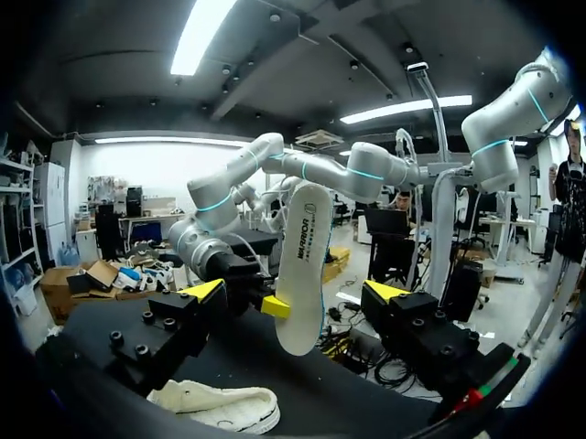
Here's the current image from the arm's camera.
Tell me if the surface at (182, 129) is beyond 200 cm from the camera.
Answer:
yep
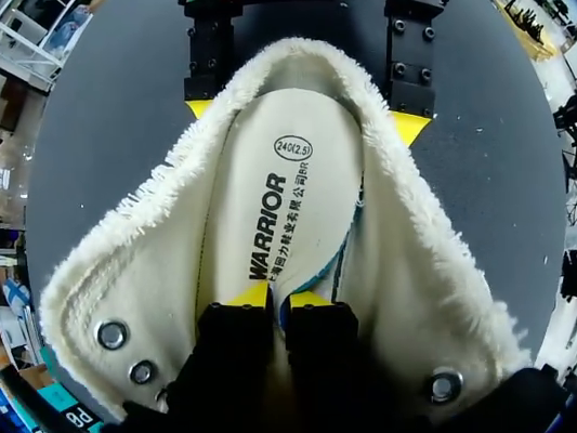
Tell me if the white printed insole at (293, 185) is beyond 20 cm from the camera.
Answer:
nope
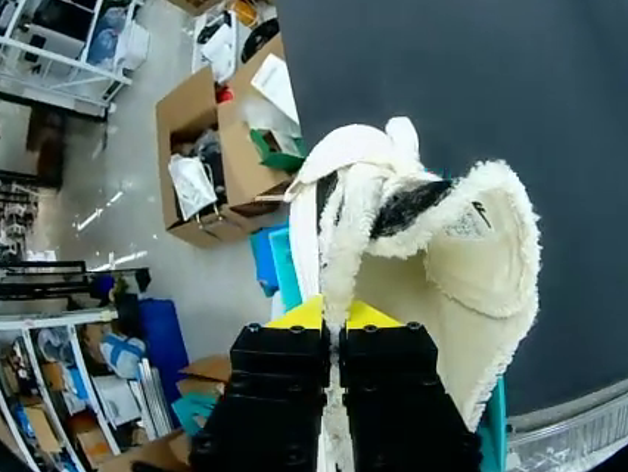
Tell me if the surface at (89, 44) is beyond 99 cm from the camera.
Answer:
yep
